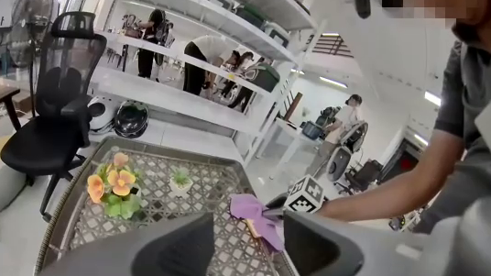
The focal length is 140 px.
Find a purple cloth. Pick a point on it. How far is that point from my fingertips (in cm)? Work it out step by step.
Where the fingertips would meet: at (254, 210), depth ≈ 11.0 cm
Purple cloth: at (245, 206), depth ≈ 45.1 cm
Forward = object depth − fingertip depth = 45.1 − 11.0 = 34.1 cm
Right of the fingertips ≈ -0.9 cm
Down from the fingertips ≈ 15.1 cm
Straight-line distance = √(forward² + right² + down²) = √(34.1² + (-0.9)² + 15.1²) = 37.3 cm
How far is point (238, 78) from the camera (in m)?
1.078
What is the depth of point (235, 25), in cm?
93.7
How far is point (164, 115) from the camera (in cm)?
159.9
